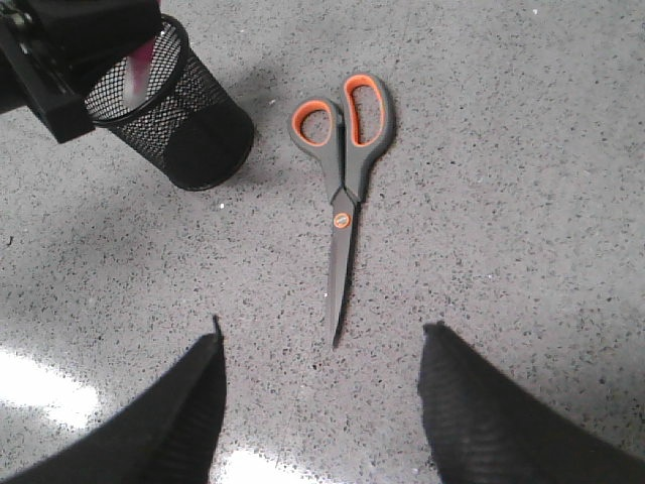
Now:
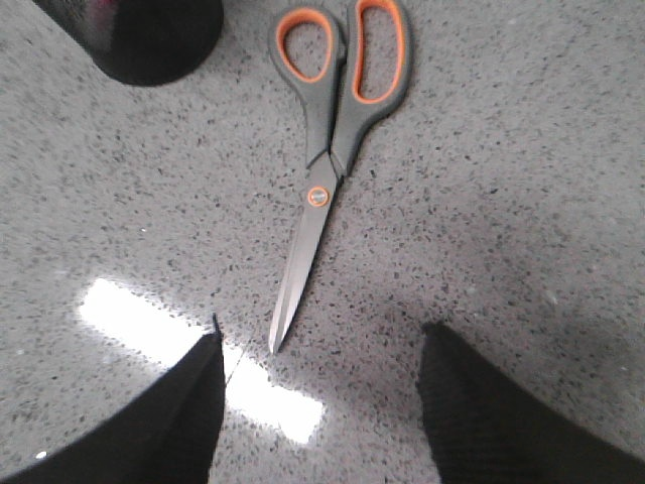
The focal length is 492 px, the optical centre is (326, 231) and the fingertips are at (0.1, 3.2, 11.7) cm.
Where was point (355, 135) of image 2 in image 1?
[360, 169]
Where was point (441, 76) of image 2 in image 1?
[419, 114]
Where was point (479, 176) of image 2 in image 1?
[465, 173]
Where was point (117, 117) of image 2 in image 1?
[196, 212]
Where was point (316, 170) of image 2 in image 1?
[337, 203]
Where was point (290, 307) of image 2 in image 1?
[336, 306]
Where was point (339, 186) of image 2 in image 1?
[357, 210]
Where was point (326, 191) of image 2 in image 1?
[346, 214]
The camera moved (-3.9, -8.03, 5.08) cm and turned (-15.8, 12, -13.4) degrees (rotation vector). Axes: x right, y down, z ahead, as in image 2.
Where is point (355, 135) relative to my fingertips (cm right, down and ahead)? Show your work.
Same point in image 1: (360, 169)
Lens distortion: small
With the camera's turn undone = (360, 169) rotated by (15.8, -12, 13.4) degrees = (287, 21)
Shift in y = 21 - 135 = -114 px
Pixels from centre = 21 - 231 = -210 px
Depth = (focal length * move down - pixels from centre * move ahead) / shift = (492 * (-8.03) - (-210) * 5.08) / (-114) = (-3950.76 - (-1066.8)) / (-114) = -2883.96 / (-114) = 25.3 cm
Right of the camera = (x - centre x) * depth / focal length = (355 - 326) * 25.3 / 492 = 1.5 cm
Down from the camera = (y - centre y) * depth / focal length = (135 - 231) * 25.3 / 492 = -4.9 cm
Offset = (right, down, depth) - fingertips = (1.5, -4.9, 25.3) - (0.1, 3.2, 11.7) = (1.4, -8.1, 13.6) cm
Would the fingertips close on that exact spot? no
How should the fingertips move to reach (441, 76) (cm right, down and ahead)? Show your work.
Same point in image 1: (419, 114)
Lens distortion: small
With the camera's turn undone = (419, 114) rotated by (15.8, -12, 13.4) degrees = (363, -22)
Shift in y = -22 - 76 = -98 px
Pixels from centre = -22 - 231 = -253 px
Depth = (focal length * move down - pixels from centre * move ahead) / shift = (492 * (-8.03) - (-253) * 5.08) / (-98) = (-3950.76 - (-1285.24)) / (-98) = -2665.52 / (-98) = 27.2 cm
Right of the camera = (x - centre x) * depth / focal length = (441 - 326) * 27.2 / 492 = 6.4 cm
Down from the camera = (y - centre y) * depth / focal length = (76 - 231) * 27.2 / 492 = -8.6 cm
Offset = (right, down, depth) - fingertips = (6.4, -8.6, 27.2) - (0.1, 3.2, 11.7) = (6.3, -11.8, 15.5) cm
Would the fingertips close on that exact spot? no
